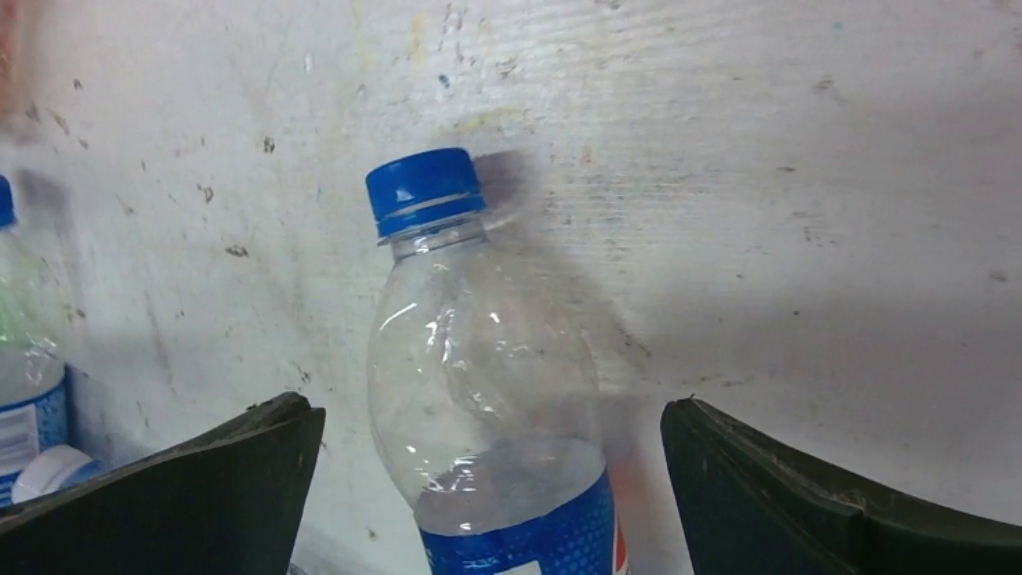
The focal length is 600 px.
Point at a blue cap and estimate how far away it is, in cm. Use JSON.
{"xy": [426, 178], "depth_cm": 15.5}
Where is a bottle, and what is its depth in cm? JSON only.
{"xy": [482, 386], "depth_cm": 16.6}
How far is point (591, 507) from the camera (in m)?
0.161
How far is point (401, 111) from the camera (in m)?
0.183
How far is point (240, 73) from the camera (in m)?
0.201
